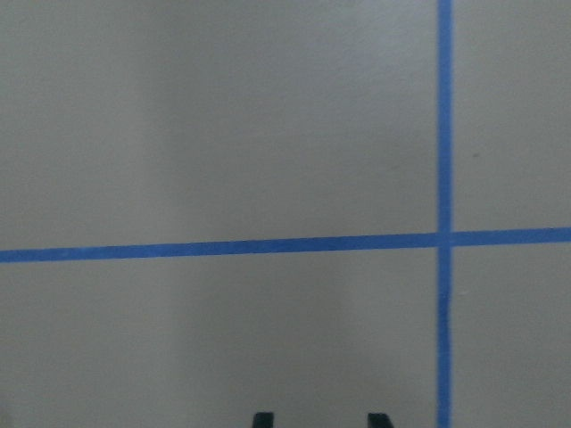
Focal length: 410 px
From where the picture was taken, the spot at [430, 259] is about 29.0 cm away.
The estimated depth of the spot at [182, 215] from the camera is 31.0 cm.
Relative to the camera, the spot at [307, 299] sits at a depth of 30.0 cm.
